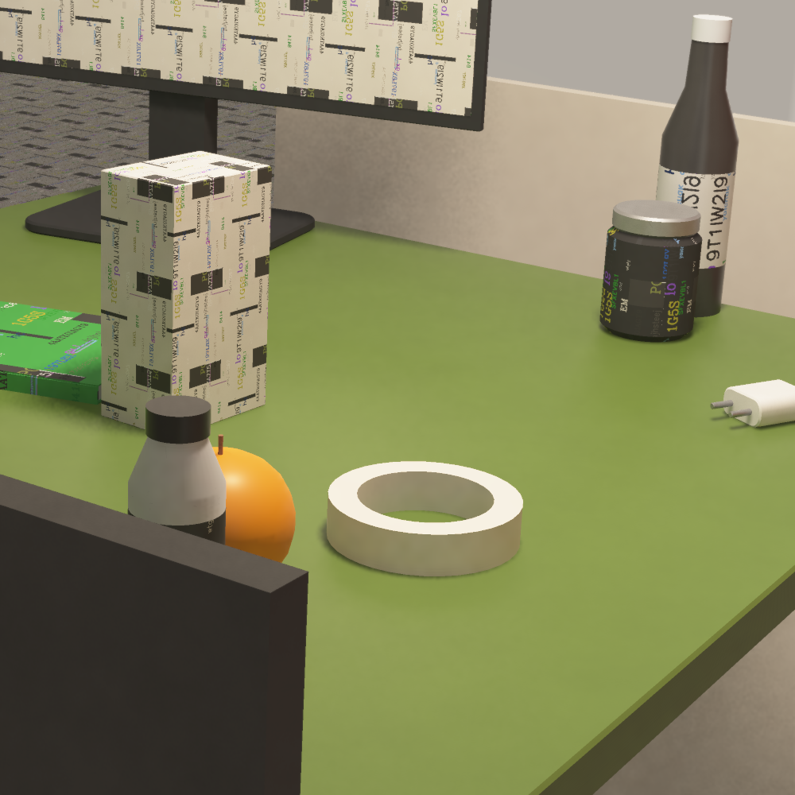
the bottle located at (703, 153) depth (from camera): 146 cm
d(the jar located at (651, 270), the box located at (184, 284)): 41 cm
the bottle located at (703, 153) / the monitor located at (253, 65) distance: 40 cm
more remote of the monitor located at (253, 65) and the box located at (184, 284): the monitor
